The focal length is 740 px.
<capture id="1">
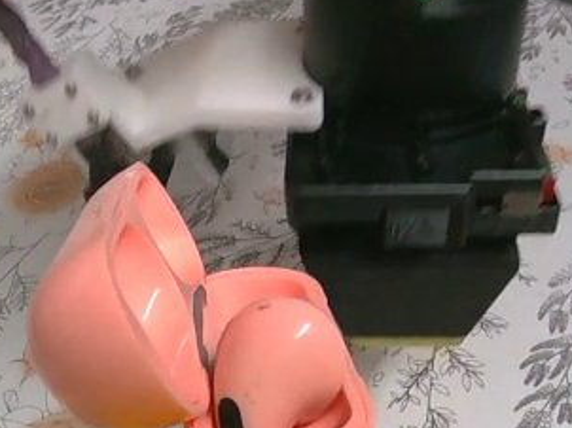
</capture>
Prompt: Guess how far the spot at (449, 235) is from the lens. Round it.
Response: 17 cm

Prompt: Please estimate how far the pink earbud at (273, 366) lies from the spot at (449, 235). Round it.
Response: 10 cm

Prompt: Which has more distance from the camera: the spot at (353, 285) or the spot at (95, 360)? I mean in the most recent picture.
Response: the spot at (353, 285)

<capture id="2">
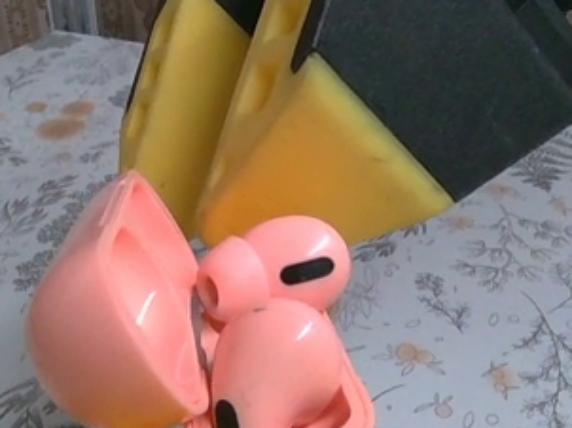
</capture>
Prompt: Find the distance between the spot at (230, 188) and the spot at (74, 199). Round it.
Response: 42 cm

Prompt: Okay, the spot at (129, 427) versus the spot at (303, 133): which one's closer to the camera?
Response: the spot at (129, 427)

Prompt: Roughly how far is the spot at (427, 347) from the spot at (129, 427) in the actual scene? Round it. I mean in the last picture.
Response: 33 cm

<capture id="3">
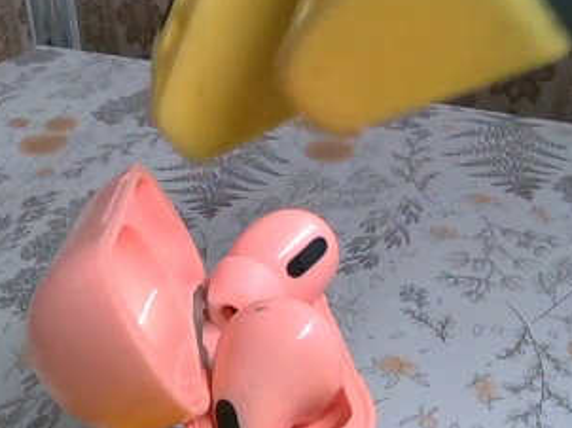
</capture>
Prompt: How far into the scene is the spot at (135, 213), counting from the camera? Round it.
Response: 9 cm

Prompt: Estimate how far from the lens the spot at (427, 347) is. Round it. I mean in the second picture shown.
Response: 39 cm

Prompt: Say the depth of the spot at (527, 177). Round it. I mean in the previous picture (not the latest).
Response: 55 cm

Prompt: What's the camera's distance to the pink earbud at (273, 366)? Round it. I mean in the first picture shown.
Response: 8 cm

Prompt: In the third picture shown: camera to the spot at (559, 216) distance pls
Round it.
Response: 52 cm

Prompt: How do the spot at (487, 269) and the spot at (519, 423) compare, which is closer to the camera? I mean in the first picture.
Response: the spot at (487, 269)

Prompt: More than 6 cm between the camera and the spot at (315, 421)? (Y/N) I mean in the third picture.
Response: Y

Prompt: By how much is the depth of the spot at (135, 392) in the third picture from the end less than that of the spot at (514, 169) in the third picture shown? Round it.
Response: 51 cm

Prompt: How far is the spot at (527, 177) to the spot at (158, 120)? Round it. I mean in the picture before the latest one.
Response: 43 cm

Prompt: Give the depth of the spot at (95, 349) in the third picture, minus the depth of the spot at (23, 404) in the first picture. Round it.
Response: -22 cm

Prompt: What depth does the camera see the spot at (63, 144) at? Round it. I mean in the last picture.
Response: 62 cm

